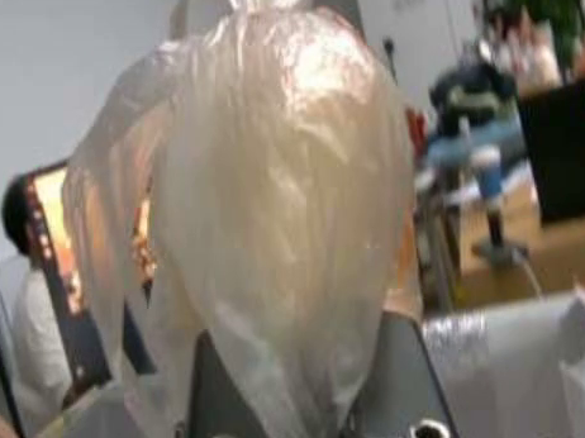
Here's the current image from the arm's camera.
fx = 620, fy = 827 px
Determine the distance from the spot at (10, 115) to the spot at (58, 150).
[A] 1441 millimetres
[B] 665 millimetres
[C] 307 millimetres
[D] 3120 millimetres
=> [C]
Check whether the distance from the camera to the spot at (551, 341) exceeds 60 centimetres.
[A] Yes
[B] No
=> [B]
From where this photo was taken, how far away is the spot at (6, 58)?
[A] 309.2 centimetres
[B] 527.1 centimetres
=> [A]
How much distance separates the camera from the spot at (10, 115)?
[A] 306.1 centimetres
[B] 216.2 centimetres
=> [A]
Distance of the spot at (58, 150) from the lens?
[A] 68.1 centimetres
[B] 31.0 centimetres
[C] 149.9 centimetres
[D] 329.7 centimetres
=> [D]
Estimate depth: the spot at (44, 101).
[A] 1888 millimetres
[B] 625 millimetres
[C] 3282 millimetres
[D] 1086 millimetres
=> [C]
